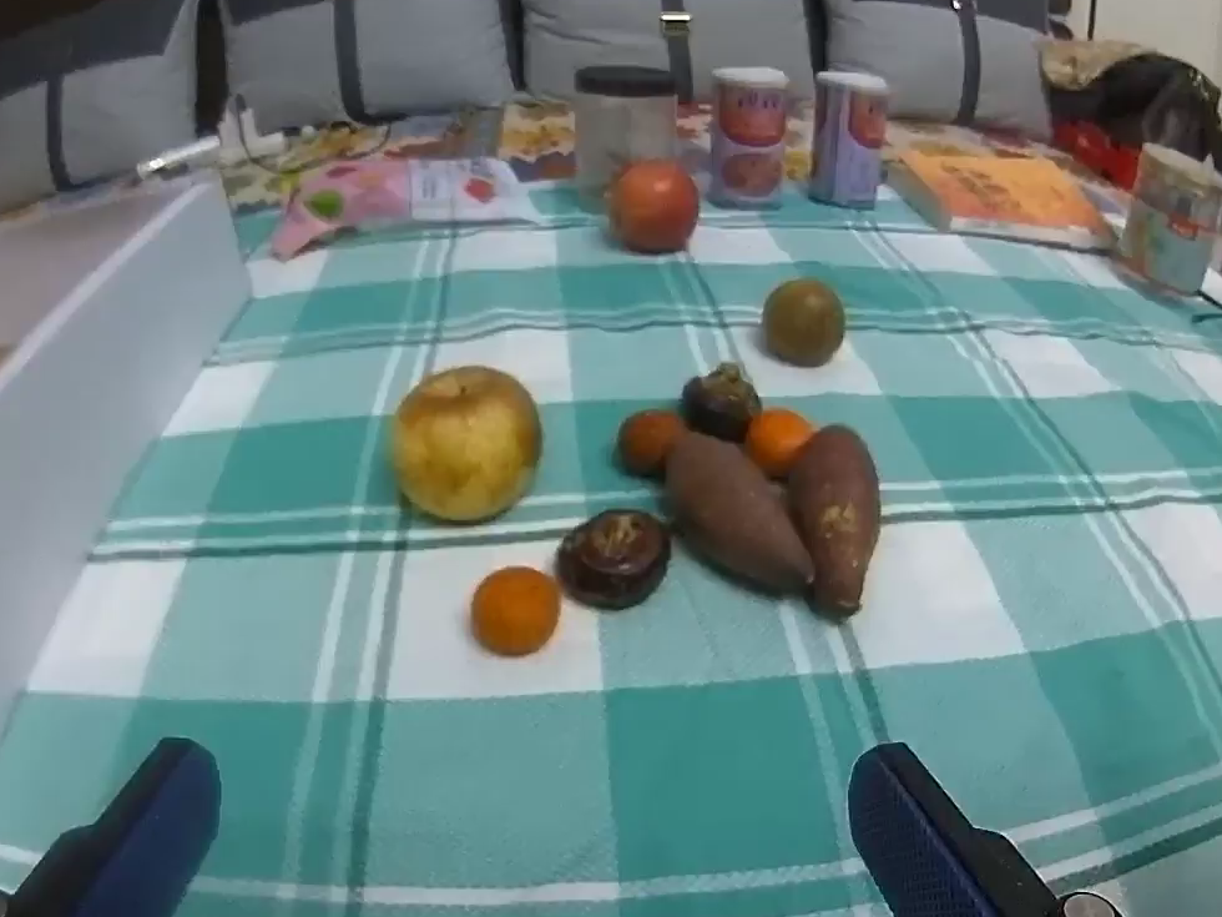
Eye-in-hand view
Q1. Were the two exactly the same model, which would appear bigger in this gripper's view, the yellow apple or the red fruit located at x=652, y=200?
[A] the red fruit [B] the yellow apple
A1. B

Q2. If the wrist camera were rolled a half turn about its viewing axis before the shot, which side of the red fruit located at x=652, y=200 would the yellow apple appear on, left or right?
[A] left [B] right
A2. B

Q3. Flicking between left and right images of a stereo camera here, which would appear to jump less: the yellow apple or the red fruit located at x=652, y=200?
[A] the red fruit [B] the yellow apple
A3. A

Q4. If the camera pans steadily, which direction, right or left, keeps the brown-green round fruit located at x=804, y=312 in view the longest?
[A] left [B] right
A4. B

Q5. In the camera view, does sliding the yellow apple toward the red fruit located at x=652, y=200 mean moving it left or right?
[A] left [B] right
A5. B

